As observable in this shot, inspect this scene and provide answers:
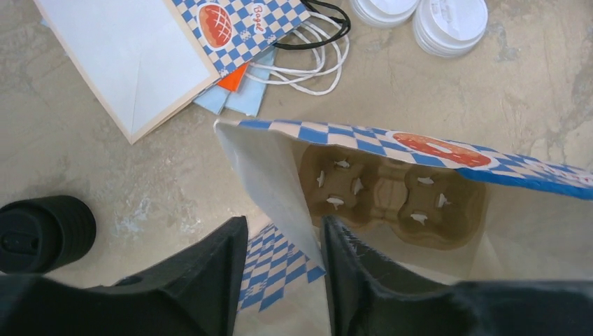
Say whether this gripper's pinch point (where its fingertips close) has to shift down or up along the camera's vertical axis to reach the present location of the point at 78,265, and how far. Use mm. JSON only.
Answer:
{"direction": "down", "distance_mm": 99}

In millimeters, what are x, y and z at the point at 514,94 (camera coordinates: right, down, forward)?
(278, -100, 388)

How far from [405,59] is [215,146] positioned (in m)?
0.27

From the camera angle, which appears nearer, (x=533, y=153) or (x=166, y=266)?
(x=166, y=266)

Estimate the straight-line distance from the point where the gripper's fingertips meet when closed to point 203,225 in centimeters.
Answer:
27.1

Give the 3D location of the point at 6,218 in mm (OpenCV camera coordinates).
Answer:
(-320, 52, 324)

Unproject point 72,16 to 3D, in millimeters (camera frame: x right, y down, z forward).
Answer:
(-287, -193, 373)

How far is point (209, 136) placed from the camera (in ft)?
1.27

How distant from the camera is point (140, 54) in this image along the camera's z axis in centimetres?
37.0

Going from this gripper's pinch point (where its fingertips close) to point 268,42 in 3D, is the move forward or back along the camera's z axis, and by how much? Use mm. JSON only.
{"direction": "forward", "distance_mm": 209}

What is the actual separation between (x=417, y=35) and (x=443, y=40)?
33mm

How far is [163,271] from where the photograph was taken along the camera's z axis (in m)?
0.08

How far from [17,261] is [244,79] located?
1.061 ft

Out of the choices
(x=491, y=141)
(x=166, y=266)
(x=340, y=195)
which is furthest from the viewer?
(x=491, y=141)

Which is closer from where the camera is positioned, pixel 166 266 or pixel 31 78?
pixel 166 266

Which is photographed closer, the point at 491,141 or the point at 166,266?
the point at 166,266

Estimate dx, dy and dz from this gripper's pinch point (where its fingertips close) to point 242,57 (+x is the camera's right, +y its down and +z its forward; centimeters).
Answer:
(-6.3, -16.1, 21.3)

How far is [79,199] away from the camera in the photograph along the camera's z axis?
1.275ft

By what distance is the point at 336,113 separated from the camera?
0.39m

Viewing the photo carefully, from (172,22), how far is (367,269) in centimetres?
39.1

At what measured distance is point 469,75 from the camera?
15.28 inches

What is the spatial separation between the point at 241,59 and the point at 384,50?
0.18 m

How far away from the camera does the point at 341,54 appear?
15.25 inches

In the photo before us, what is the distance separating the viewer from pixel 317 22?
1.267 ft

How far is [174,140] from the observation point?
0.39 metres

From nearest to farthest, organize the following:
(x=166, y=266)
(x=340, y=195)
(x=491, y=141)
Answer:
(x=166, y=266) → (x=340, y=195) → (x=491, y=141)

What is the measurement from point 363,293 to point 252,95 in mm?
347
